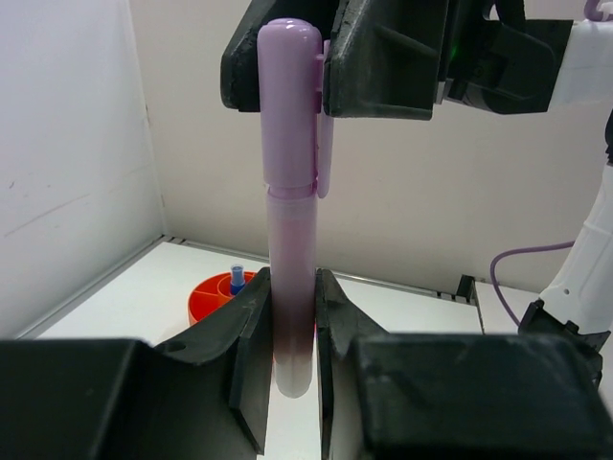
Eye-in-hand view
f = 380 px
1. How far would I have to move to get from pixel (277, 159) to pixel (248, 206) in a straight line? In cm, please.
roughly 79.4 cm
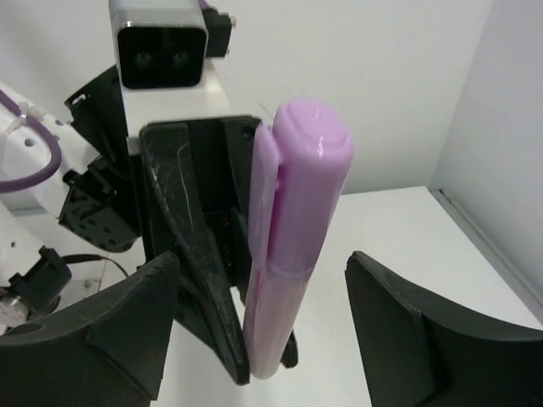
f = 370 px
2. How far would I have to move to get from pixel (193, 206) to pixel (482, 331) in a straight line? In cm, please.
roughly 12.8 cm
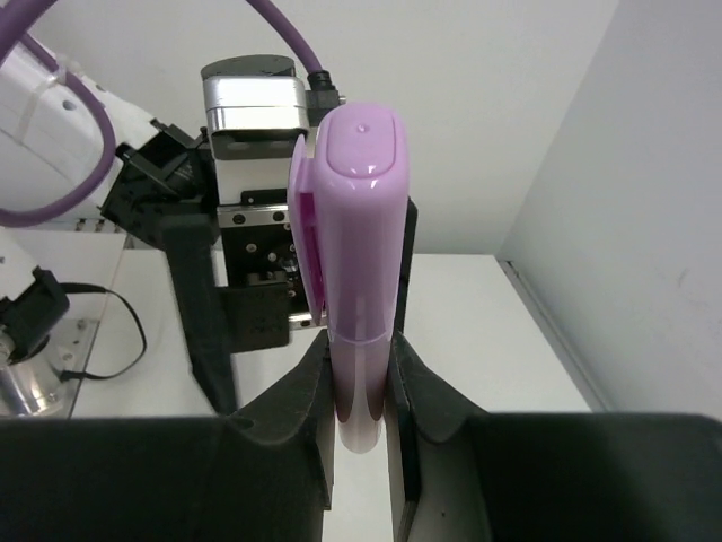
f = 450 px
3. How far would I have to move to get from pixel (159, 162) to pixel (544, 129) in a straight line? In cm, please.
roughly 78.3 cm
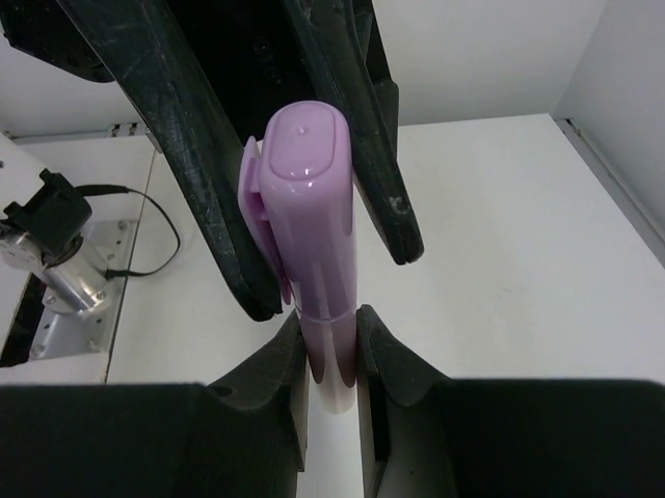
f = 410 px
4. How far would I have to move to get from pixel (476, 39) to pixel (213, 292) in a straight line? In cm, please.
roughly 61.9 cm
